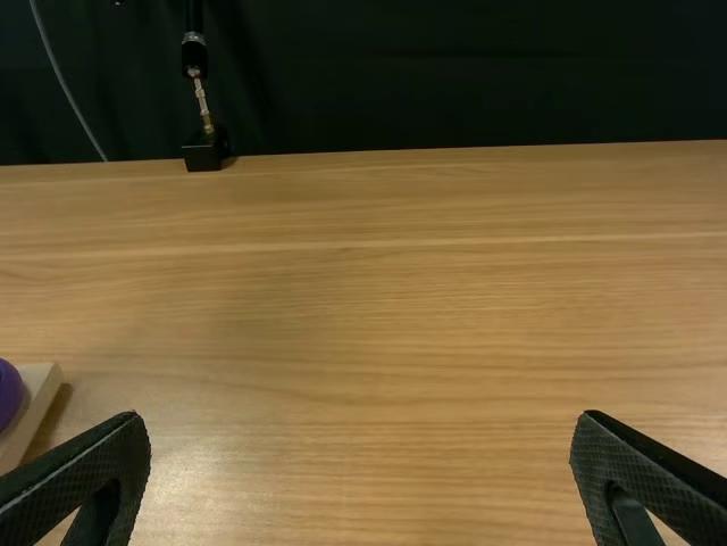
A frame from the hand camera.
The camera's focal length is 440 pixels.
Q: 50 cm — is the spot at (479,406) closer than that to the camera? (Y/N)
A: Y.
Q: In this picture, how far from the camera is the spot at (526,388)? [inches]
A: 10.9 in or so.
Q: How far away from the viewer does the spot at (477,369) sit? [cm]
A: 29.1 cm from the camera.
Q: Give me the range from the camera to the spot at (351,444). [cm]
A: Its depth is about 25.3 cm.
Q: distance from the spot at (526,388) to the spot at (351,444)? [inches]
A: 4.5 in or so.
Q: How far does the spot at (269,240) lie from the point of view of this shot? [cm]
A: Looks like 43.3 cm.
